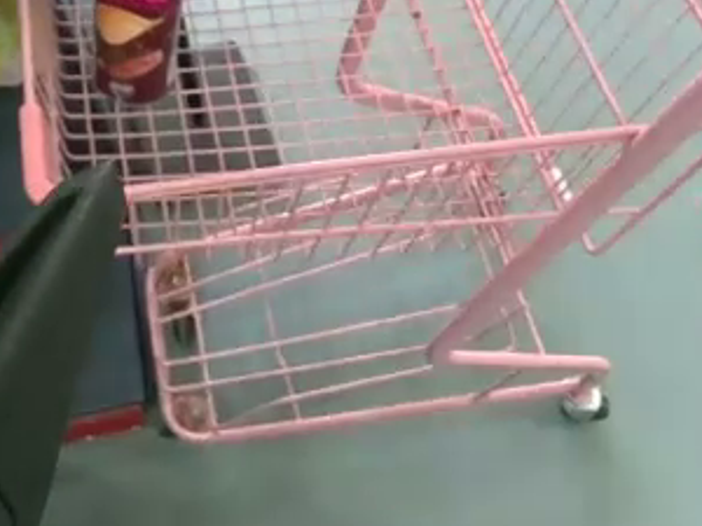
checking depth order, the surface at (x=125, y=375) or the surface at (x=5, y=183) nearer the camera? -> surface at (x=5, y=183)
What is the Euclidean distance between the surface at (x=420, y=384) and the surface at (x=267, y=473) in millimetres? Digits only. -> 259
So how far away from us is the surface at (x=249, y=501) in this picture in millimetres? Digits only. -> 1116
